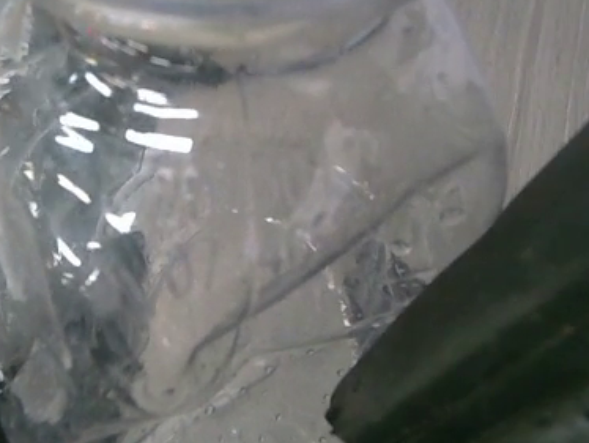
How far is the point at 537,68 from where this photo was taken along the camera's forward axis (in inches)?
16.51

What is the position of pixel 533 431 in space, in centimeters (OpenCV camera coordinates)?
(2.0, 1.7, 5.4)

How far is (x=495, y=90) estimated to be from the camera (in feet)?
1.357

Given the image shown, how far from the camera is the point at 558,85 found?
418 millimetres

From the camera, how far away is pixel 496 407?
0.062m

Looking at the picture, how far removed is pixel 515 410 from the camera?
5.8cm

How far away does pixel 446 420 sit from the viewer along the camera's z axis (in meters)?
0.076

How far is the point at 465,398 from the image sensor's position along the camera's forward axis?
7.0 cm

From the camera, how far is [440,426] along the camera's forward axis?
79mm

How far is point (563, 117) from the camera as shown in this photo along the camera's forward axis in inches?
16.26
